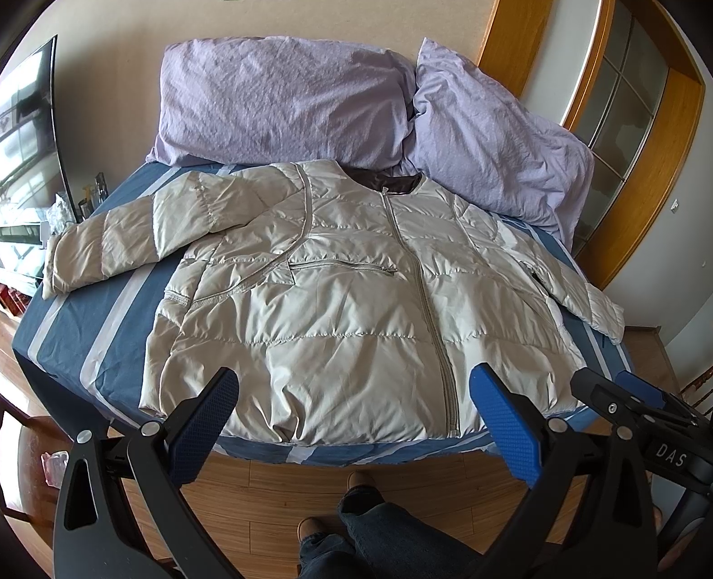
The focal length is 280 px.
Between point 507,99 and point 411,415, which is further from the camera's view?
point 507,99

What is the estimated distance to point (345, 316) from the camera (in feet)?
0.859

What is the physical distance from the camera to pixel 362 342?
0.246m

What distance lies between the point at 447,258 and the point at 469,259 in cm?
5.7

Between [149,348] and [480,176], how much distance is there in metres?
0.692

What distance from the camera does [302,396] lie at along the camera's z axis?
0.199m

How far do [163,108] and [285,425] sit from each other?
0.700 meters

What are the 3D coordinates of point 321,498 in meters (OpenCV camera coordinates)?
(-0.117, 0.700, 0.732)

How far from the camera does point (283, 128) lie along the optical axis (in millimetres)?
489

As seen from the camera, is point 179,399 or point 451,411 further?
point 451,411

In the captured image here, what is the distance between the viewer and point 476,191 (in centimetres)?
60.6

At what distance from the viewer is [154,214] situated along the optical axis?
1.116 ft

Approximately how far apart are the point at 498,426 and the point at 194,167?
66.8cm

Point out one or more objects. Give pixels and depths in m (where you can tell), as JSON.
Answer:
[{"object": "jacket", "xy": [355, 302], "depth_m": 0.271}, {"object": "sleeve cuff", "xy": [57, 275]}]

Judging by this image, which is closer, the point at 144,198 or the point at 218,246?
the point at 218,246

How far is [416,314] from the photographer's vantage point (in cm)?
29.2

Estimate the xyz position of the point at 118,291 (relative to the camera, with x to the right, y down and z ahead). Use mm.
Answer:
(-310, 2, 264)

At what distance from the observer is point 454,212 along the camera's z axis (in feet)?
1.789
